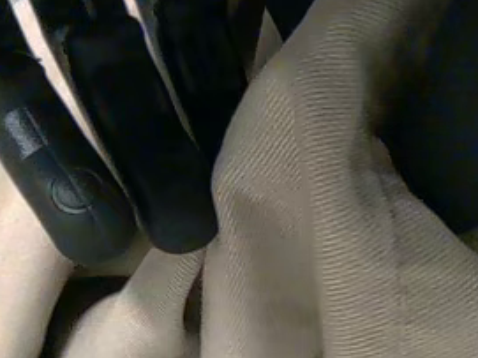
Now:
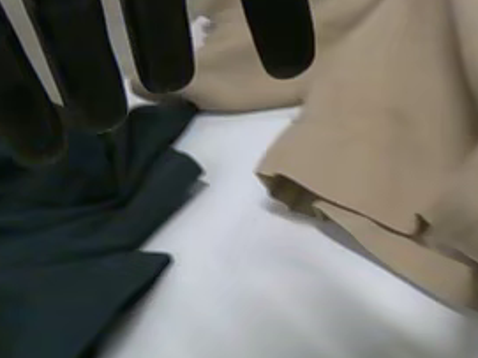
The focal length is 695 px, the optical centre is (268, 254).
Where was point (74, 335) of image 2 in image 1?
out of view
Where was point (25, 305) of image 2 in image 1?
out of view
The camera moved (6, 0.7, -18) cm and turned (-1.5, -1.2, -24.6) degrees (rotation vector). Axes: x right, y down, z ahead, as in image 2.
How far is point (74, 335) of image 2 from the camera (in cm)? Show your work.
Match in image 1: out of view, so can't triangulate
Estimated depth ≈ 31.8 cm
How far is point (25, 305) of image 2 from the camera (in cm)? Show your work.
Match in image 1: out of view, so can't triangulate
Estimated depth ≈ 32.9 cm
